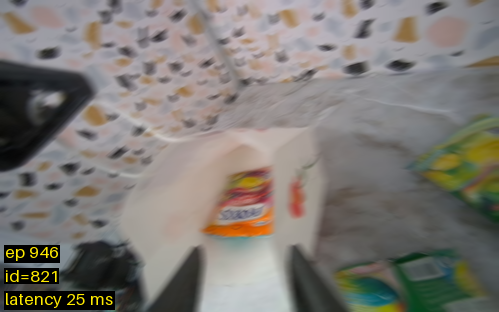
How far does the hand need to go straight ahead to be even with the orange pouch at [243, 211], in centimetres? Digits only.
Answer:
16.8
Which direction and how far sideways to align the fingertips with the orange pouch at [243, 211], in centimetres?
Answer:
left: 0.1
